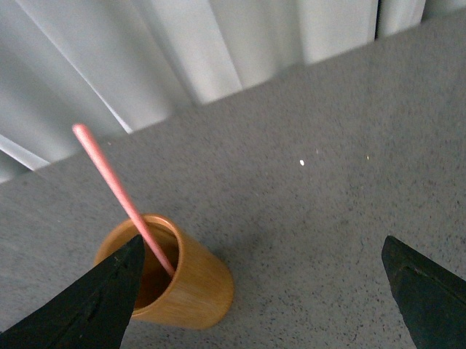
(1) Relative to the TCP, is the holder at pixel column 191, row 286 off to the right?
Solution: nope
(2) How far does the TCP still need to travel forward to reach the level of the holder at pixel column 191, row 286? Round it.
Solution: approximately 0.08m
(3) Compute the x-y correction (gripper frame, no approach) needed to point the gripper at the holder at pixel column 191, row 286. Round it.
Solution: left 0.04m and down 0.12m
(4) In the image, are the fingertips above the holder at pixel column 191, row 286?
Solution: yep
